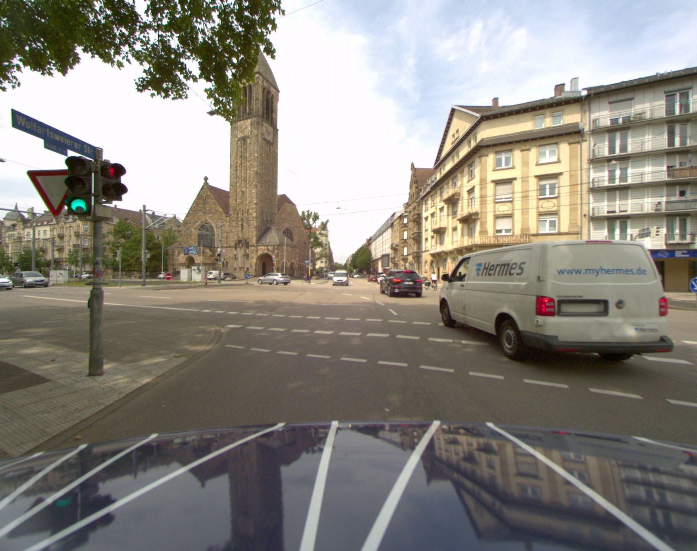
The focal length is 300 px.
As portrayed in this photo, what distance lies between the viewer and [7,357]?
211 inches

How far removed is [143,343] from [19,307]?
11849 mm

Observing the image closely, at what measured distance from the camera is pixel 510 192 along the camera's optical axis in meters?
32.4

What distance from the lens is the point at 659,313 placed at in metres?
3.99

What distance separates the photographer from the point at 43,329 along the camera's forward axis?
7823 mm

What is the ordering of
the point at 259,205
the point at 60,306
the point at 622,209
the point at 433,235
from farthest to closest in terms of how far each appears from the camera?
the point at 259,205
the point at 433,235
the point at 622,209
the point at 60,306

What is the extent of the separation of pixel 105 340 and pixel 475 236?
115ft

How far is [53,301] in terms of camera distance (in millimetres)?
15948

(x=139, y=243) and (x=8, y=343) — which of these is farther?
(x=139, y=243)

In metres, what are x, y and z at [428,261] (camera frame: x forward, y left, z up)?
(52.78, -13.62, 2.44)

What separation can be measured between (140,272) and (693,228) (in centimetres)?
8204

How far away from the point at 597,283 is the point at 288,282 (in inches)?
1260

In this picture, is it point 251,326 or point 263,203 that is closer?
point 251,326

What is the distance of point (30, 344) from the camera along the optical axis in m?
6.26

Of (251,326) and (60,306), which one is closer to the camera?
(251,326)

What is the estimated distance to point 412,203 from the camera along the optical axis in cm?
6374

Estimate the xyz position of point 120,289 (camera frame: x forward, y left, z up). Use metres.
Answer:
(24.14, 19.07, -1.15)

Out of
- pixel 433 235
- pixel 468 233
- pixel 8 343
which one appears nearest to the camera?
pixel 8 343

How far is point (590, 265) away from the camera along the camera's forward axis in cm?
408

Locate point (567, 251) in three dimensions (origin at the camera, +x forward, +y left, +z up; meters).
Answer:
(30.37, -21.24, 2.38)

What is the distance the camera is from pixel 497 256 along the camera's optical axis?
107ft

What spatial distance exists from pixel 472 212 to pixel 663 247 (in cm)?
1611

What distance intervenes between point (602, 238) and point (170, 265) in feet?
248
